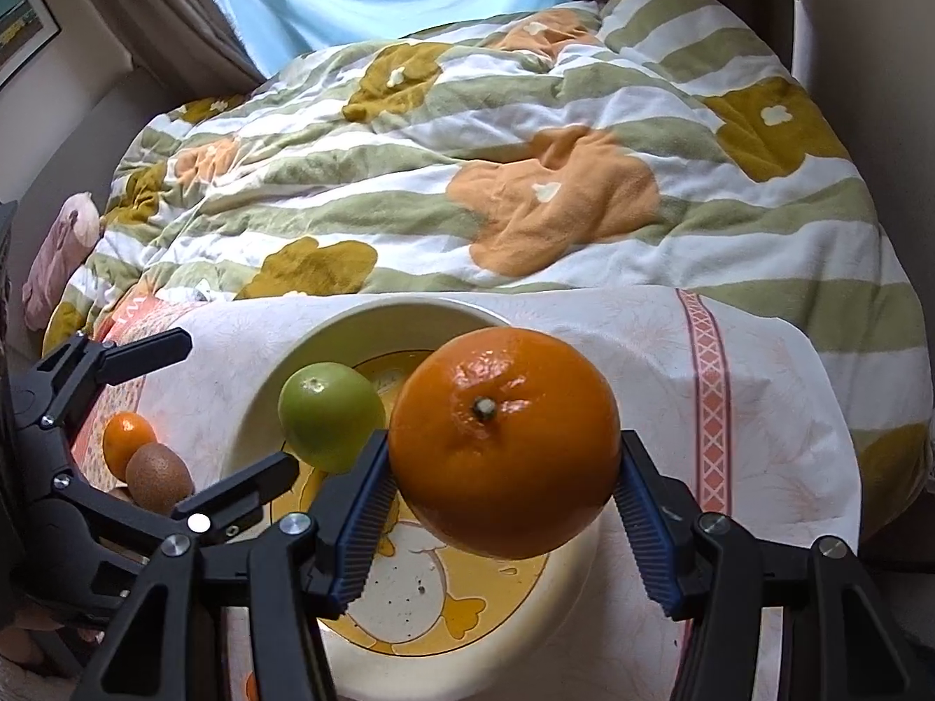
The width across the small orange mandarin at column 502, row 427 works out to 2 inches.
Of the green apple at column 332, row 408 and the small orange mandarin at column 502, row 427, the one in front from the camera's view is the small orange mandarin.
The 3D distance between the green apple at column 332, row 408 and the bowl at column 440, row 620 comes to 4 inches.
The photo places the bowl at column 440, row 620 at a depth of 6 inches.
